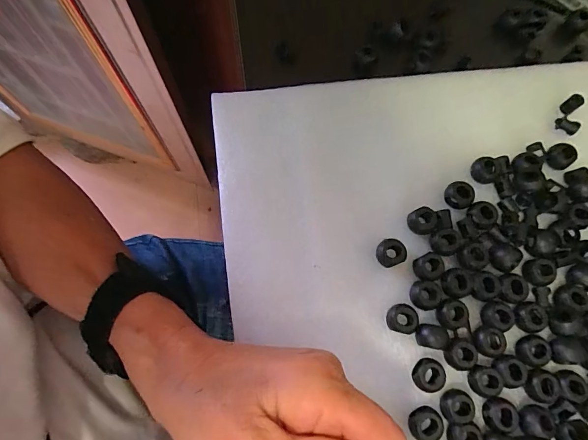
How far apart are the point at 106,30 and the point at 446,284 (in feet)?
1.61

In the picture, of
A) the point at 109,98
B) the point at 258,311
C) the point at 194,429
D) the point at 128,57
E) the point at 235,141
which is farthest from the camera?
the point at 109,98

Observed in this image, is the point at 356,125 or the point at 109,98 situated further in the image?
the point at 109,98

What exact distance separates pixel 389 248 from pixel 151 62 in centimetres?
44.5

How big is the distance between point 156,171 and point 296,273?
80.4 cm

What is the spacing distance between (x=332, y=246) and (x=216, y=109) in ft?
0.40

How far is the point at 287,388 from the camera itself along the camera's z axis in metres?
0.16

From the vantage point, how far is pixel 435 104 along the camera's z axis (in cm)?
26.1

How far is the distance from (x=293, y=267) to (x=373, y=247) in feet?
0.17

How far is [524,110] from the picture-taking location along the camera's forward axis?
270 millimetres

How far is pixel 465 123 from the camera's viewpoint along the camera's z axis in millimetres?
259

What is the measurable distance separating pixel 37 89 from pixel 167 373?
0.80m

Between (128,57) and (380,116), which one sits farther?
(128,57)

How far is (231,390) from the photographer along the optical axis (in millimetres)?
161

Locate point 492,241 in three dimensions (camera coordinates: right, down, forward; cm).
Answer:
(12.3, 1.3, 23.9)

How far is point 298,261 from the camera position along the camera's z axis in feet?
0.79

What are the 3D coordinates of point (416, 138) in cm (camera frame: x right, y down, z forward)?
(8.0, -5.4, 25.5)

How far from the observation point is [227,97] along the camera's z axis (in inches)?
10.53

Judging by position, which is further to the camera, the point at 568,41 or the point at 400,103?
the point at 568,41

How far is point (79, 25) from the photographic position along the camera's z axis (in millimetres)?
497

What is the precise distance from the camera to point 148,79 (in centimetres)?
55.8

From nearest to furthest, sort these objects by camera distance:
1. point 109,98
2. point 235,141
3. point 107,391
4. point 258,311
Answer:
point 258,311, point 235,141, point 107,391, point 109,98

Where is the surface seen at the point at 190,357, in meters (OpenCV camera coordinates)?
(-0.048, 0.064, 0.179)
